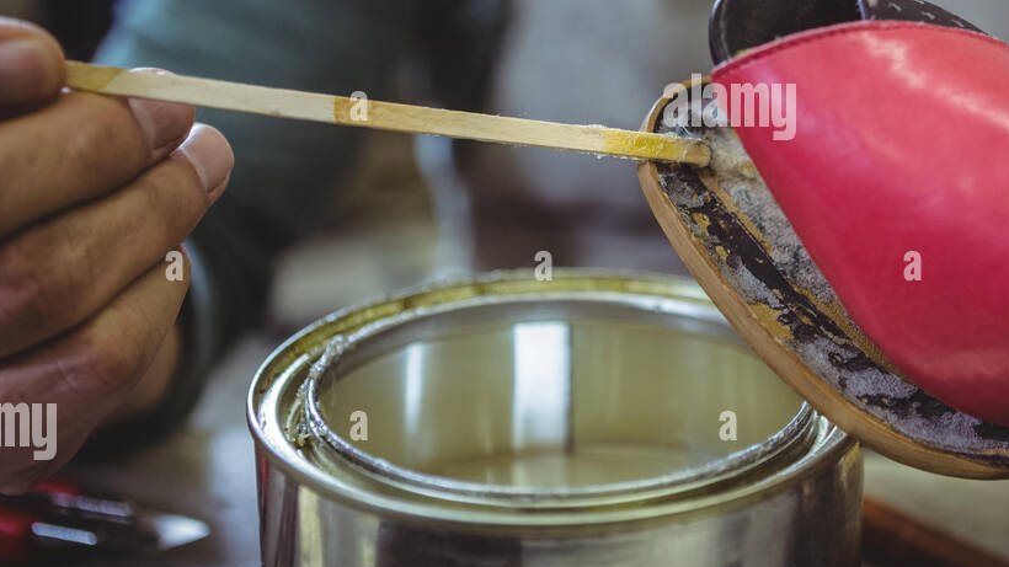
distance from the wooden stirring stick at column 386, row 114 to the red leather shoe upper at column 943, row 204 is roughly 9.9 centimetres
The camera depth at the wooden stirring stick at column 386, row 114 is 31.1 centimetres.
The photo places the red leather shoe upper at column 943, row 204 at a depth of 29.6 centimetres.
